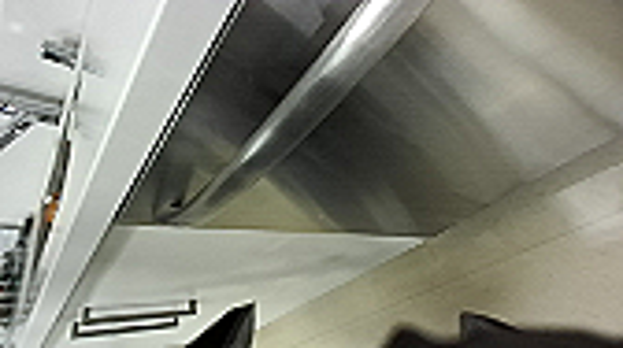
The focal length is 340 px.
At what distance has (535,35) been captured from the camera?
1.100 ft

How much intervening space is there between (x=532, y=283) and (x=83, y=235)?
34.13 inches

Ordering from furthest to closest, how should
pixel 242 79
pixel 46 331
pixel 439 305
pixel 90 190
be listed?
pixel 439 305 → pixel 46 331 → pixel 90 190 → pixel 242 79

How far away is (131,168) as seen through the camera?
12.01 inches

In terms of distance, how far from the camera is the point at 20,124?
1.04 m

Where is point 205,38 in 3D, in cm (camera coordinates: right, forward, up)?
(-6.7, 21.5, 8.7)

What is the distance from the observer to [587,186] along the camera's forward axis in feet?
2.33

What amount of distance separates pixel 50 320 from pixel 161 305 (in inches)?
7.88

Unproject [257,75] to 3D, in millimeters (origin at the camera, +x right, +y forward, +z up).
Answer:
(-40, 255, 75)

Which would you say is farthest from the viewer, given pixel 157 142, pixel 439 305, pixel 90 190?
pixel 439 305

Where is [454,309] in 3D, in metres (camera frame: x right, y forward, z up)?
(0.374, 0.870, -0.354)

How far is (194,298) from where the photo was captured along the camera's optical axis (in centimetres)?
76.0

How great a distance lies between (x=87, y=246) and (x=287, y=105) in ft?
1.15

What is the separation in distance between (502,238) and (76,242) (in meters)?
0.86

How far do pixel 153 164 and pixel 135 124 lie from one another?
5.9 cm

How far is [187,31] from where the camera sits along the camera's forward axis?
0.21 metres

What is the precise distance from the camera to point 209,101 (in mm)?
264

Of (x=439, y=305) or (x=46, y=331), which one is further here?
(x=439, y=305)

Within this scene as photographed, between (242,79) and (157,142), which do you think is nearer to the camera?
(242,79)

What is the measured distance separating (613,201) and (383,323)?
2.152 ft

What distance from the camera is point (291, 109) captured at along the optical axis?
8.76 inches

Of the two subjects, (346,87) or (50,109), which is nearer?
(346,87)

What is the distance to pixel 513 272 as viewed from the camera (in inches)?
30.89
